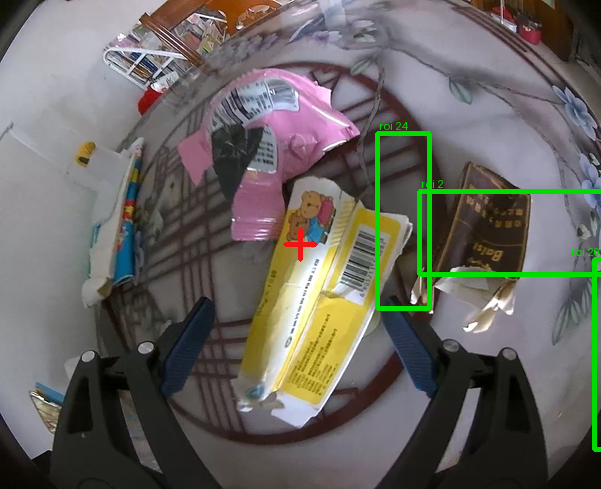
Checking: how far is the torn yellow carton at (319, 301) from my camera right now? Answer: ~110 millimetres
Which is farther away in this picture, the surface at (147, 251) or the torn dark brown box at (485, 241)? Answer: the surface at (147, 251)
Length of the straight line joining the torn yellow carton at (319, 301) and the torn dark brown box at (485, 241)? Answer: ~93 millimetres
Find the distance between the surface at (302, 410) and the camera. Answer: ~105 millimetres
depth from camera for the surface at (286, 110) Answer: ~130 millimetres
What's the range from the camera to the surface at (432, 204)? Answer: ~124 millimetres
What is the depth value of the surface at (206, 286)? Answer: ~192 millimetres
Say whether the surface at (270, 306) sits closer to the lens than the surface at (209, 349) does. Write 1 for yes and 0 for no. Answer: 1
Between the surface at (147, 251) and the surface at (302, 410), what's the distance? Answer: ~267 millimetres
